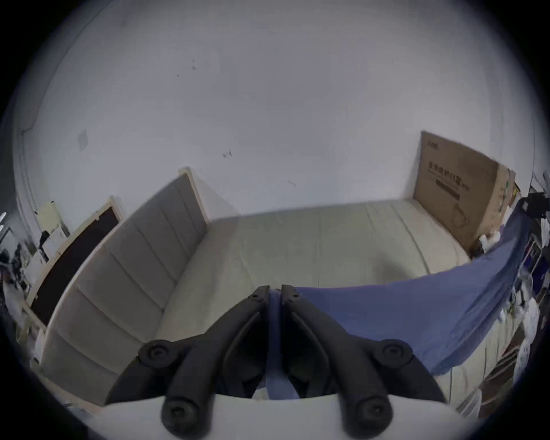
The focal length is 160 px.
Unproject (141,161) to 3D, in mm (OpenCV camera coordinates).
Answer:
(-896, -400, 809)

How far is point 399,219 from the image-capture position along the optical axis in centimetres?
76.1

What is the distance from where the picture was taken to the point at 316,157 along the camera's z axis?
83.1 centimetres

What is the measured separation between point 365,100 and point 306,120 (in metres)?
0.36

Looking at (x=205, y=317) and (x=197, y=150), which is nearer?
(x=205, y=317)

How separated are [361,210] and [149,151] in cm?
138.7

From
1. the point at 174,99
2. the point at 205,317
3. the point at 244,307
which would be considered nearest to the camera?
the point at 244,307

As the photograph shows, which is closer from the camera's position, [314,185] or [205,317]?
[205,317]

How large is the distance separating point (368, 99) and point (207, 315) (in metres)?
1.25

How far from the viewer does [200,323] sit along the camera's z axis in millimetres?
464

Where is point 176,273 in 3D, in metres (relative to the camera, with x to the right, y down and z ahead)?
(-0.446, 0.240, 0.624)

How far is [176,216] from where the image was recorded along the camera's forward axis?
0.69 m

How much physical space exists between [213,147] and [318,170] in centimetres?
60.1

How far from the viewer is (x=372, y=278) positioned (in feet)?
1.70

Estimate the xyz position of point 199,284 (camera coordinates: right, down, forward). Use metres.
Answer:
(-0.328, 0.274, 0.625)

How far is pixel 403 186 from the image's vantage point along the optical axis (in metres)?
0.89

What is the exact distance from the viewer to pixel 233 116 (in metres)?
0.71

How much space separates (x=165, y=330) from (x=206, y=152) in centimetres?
88.8

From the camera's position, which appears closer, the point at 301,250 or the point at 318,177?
the point at 301,250

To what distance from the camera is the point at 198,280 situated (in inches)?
25.43

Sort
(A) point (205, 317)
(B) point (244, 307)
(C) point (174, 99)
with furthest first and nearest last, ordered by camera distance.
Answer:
(C) point (174, 99) > (A) point (205, 317) > (B) point (244, 307)

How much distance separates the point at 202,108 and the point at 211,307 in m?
0.94

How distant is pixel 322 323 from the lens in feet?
0.22
